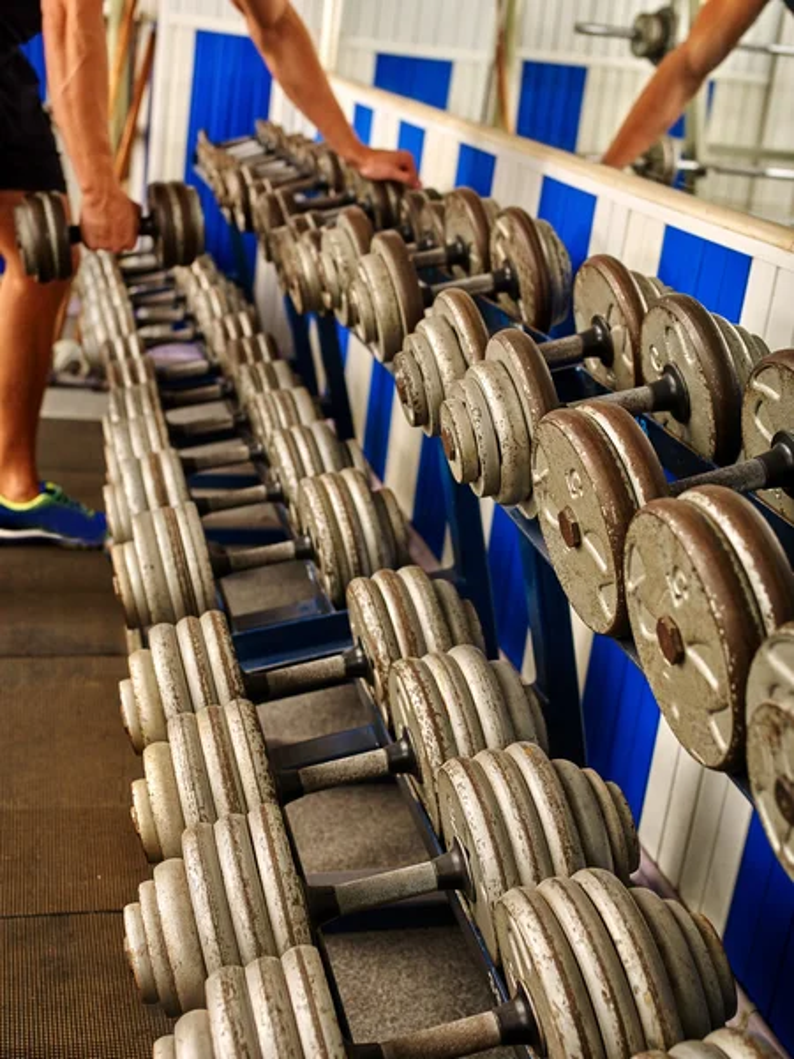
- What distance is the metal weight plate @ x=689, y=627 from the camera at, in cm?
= 137.2
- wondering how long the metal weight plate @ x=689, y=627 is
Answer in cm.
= 19.5
